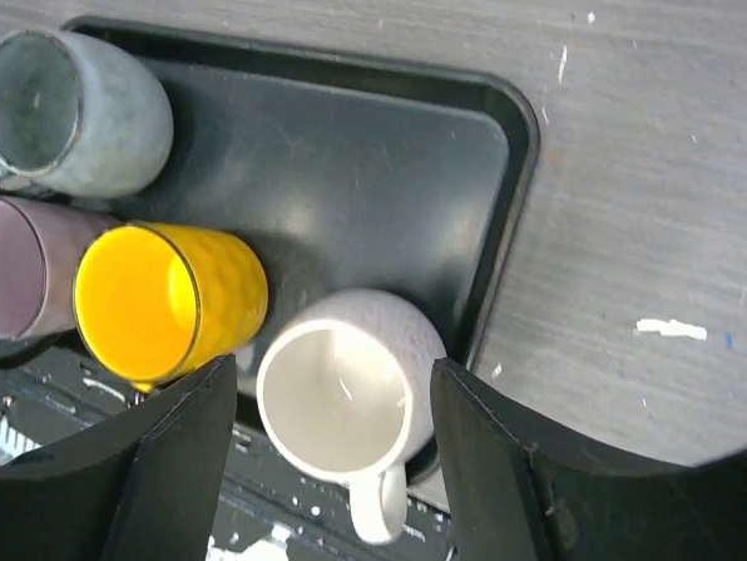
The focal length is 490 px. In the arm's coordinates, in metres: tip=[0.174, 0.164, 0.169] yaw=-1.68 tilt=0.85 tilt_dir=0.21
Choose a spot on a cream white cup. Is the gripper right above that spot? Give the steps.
Cream white cup: pixel (344, 373)
Going straight down, the gripper lands at: (396, 332)
Gap right in the image: about -0.043 m
Gap up in the image: about -0.032 m
Image right, in the arm's axes = (cos(yaw), sin(yaw)) = (cos(-1.68), sin(-1.68)) = (-0.109, -0.994)
Image up, in the arm's axes = (-sin(yaw), cos(yaw)) = (0.994, -0.109)
Move = gap right * image right + gap up * image up = -0.043 * (-0.109, -0.994) + (-0.032) * (0.994, -0.109) = (-0.027, 0.046) m
Target = tip + move = (0.174, 0.164) + (-0.027, 0.046) = (0.147, 0.210) m
Distance to move = sqrt((-0.027)^2 + 0.046^2) = 0.053 m
Lined up (within 0.02 m)? 0.053 >= 0.02, so no
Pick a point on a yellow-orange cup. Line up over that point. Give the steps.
Yellow-orange cup: pixel (168, 295)
Going straight down, the gripper lands at: (396, 332)
Gap right in the image: about -0.175 m
Gap up in the image: about 0.011 m
Image right, in the arm's axes = (cos(yaw), sin(yaw)) = (cos(-1.68), sin(-1.68)) = (-0.109, -0.994)
Image up, in the arm's axes = (-sin(yaw), cos(yaw)) = (0.994, -0.109)
Move = gap right * image right + gap up * image up = -0.175 * (-0.109, -0.994) + 0.011 * (0.994, -0.109) = (0.030, 0.173) m
Target = tip + move = (0.174, 0.164) + (0.030, 0.173) = (0.204, 0.337) m
Distance to move = sqrt(0.030^2 + 0.173^2) = 0.176 m
Lined up before the move (within 0.02 m)? 0.176 >= 0.02, so no
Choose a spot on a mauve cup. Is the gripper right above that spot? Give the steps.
Mauve cup: pixel (15, 250)
Going straight down, the gripper lands at: (396, 332)
Gap right in the image: about -0.252 m
Gap up in the image: about 0.042 m
Image right, in the arm's axes = (cos(yaw), sin(yaw)) = (cos(-1.68), sin(-1.68)) = (-0.109, -0.994)
Image up, in the arm's axes = (-sin(yaw), cos(yaw)) = (0.994, -0.109)
Move = gap right * image right + gap up * image up = -0.252 * (-0.109, -0.994) + 0.042 * (0.994, -0.109) = (0.069, 0.246) m
Target = tip + move = (0.174, 0.164) + (0.069, 0.246) = (0.243, 0.410) m
Distance to move = sqrt(0.069^2 + 0.246^2) = 0.255 m
Lined up (within 0.02 m)? 0.255 >= 0.02, so no
